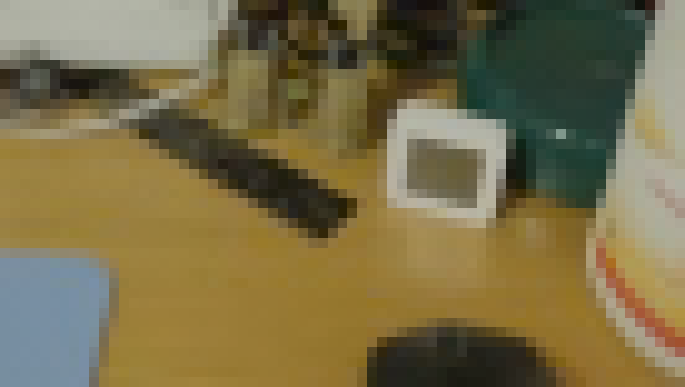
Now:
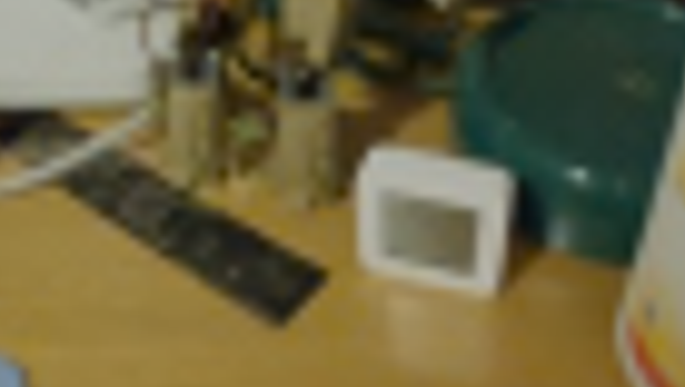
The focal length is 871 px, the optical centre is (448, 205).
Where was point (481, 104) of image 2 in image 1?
[484, 79]
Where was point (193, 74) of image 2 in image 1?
[254, 44]
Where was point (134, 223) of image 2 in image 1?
[197, 160]
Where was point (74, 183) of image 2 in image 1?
[144, 128]
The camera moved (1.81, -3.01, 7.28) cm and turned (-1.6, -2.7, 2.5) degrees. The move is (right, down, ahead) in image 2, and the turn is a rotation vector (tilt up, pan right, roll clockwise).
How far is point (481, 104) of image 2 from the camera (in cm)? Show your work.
Same point in image 1: (484, 79)
Lens distortion: small
With the camera's turn undone = (484, 79) rotated by (1.6, 2.7, -2.5) degrees = (519, 51)
Shift in y = 51 − 104 = -53 px
Pixels from centre = 51 − 205 = -154 px
Depth = (focal length × move down − pixels from centre × move ahead) ÷ shift = (871 × (-3.01) − (-154) × 7.28) ÷ (-53) = (-2621.71 − (-1121.12)) ÷ (-53) = -1500.59 ÷ (-53) = 28.3 cm
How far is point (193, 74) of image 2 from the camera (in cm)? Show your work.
Same point in image 1: (254, 44)
Lens distortion: too large to triangulate
Estimated depth ≈ 27.9 cm
